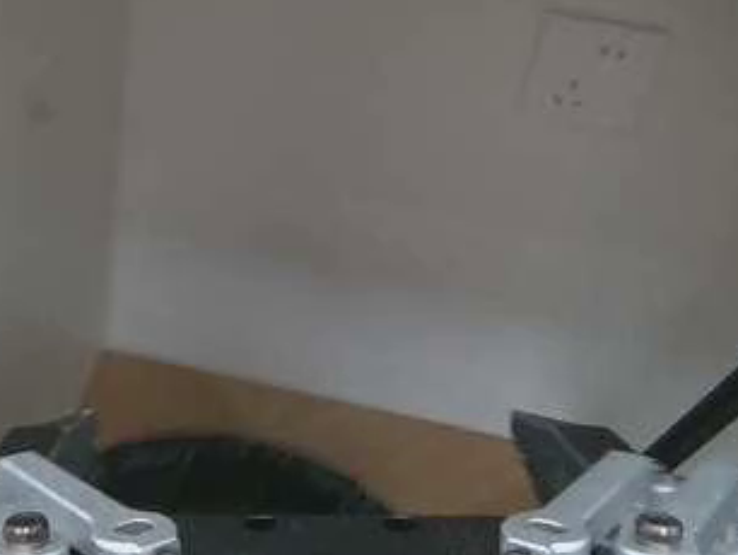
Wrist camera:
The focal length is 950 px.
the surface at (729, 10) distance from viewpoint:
684 mm.
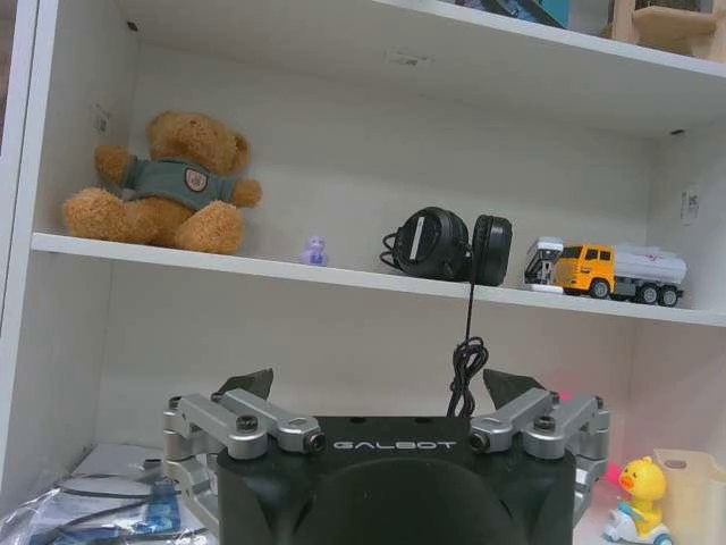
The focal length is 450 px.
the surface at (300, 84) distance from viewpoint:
750 mm.
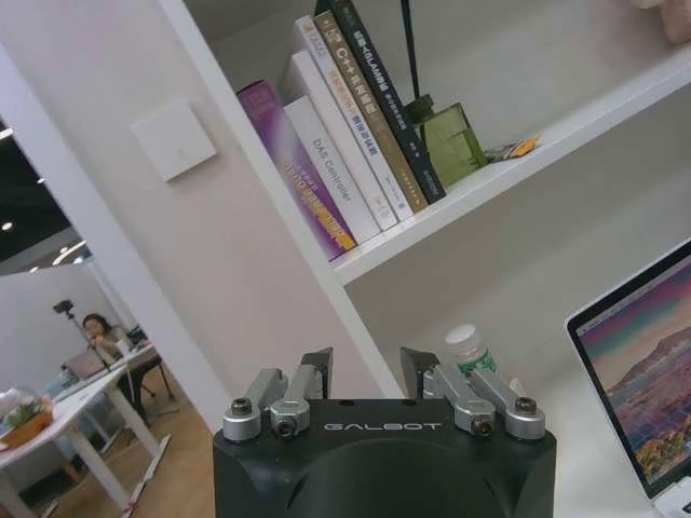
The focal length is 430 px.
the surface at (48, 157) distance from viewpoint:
570 mm.
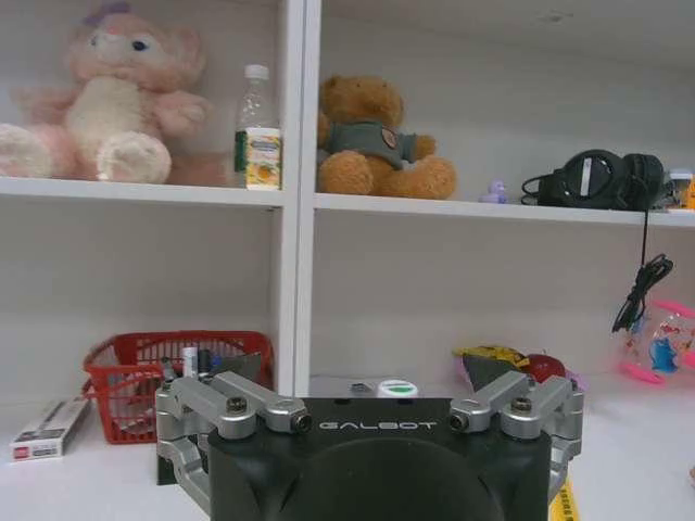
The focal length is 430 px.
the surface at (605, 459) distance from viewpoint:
590 mm.
